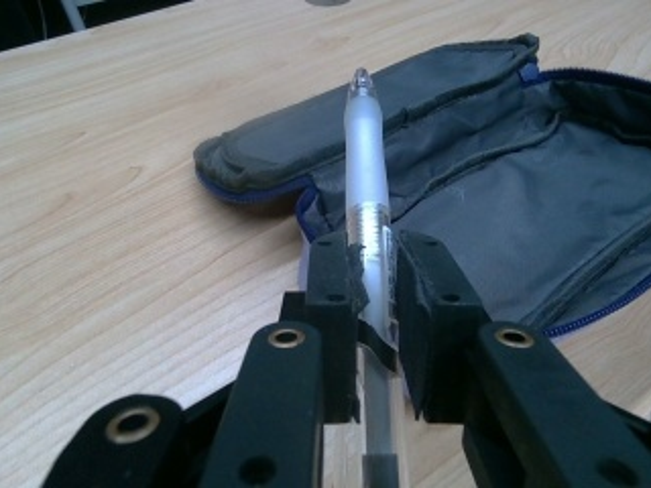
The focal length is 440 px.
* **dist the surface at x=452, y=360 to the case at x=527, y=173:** 20 cm
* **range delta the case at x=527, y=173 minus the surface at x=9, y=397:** 6 cm
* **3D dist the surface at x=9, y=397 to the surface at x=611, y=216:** 28 cm
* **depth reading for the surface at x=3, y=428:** 17 cm
